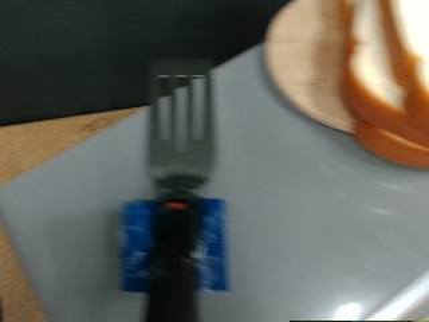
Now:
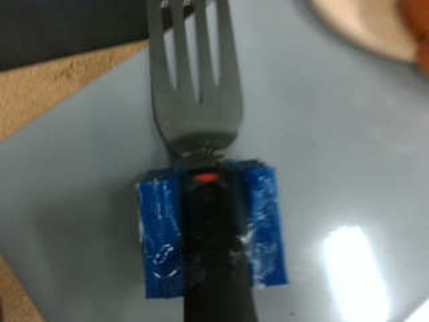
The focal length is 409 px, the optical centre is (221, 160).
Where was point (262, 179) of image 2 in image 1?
[214, 207]
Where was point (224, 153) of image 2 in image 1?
[197, 192]
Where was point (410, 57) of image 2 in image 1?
[348, 130]
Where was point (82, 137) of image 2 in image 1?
[92, 173]
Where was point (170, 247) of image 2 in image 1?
[144, 253]
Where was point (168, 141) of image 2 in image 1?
[156, 180]
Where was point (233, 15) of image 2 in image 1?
[217, 89]
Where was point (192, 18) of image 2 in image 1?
[185, 90]
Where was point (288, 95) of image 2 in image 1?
[253, 152]
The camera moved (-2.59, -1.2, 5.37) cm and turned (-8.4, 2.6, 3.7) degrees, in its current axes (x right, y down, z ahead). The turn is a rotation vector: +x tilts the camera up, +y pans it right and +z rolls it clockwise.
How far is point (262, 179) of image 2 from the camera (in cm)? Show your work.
In image 1: (214, 207)
Lens distortion: small
With the camera's turn undone = (214, 207) rotated by (8.4, -2.6, -3.7) degrees = (197, 148)
Disparity in x = 197 - 262 = -65 px
Pixels from centre = 197 - 221 = -24 px
Depth = (focal length * move right - pixels from centre * move ahead) / disparity = (409 * (-2.59) - (-24) * 5.37) / (-65) = (-1059.31 - (-128.88)) / (-65) = -930.43 / (-65) = 14.3 cm
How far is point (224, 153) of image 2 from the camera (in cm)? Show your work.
In image 1: (197, 192)
Lens distortion: small
With the camera's turn undone = (197, 192) rotated by (8.4, -2.6, -3.7) degrees = (179, 134)
Disparity in x = 179 - 224 = -45 px
Pixels from centre = 179 - 221 = -42 px
Depth = (focal length * move right - pixels from centre * move ahead) / disparity = (409 * (-2.59) - (-42) * 5.37) / (-45) = (-1059.31 - (-225.54)) / (-45) = -833.77 / (-45) = 18.5 cm
